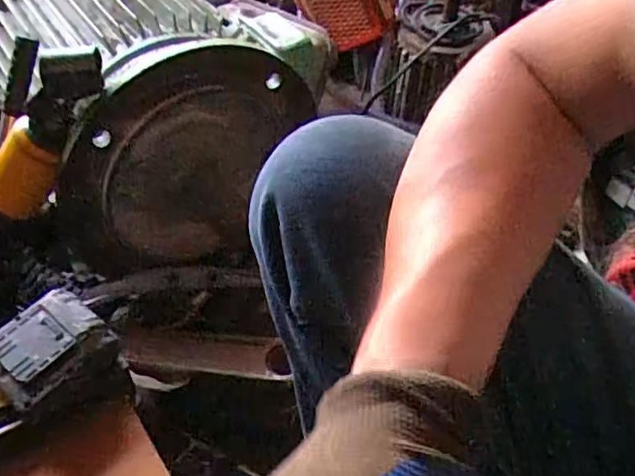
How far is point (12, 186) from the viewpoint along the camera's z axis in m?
0.665

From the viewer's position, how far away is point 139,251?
0.778 m

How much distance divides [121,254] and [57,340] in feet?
0.975

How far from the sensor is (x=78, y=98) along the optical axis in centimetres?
64.2

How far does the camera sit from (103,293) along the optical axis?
76.8 centimetres

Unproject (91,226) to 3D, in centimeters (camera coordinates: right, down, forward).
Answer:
(-27.7, -1.4, 73.8)

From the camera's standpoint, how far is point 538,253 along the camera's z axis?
308 mm

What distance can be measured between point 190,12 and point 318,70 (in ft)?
1.192

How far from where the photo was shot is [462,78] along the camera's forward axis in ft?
1.095

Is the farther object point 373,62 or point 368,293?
point 373,62

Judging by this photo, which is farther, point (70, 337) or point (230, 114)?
point (230, 114)

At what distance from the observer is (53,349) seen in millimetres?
481

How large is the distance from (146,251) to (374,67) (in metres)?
0.629

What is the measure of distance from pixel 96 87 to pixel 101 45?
0.107 metres

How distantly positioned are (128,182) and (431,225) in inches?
19.91

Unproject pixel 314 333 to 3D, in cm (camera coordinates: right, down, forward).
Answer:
(-0.2, 5.7, 36.8)

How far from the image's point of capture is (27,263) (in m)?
0.798

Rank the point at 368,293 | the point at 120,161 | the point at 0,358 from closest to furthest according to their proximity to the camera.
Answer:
the point at 368,293, the point at 0,358, the point at 120,161

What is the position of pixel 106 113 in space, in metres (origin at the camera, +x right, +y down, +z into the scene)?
(-0.219, -0.130, 0.632)

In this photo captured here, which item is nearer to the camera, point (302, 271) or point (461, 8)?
point (302, 271)

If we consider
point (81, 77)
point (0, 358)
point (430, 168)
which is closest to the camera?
point (430, 168)

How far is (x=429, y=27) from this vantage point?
1.066 meters

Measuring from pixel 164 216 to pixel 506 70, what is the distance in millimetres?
531
